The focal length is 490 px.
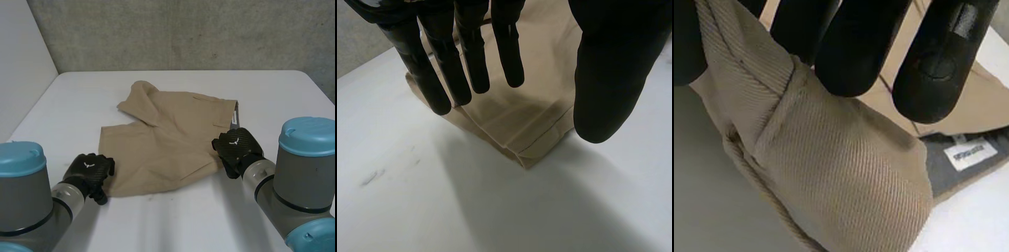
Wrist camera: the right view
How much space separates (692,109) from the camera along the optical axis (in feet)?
0.735

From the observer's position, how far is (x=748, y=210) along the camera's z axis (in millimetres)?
210

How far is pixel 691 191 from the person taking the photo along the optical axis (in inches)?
7.74

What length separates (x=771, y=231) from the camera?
0.695ft

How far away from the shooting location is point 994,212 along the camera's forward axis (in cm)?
35.6

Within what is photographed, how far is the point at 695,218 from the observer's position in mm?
191

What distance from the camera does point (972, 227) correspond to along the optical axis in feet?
1.060

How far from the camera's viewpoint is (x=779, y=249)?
208mm
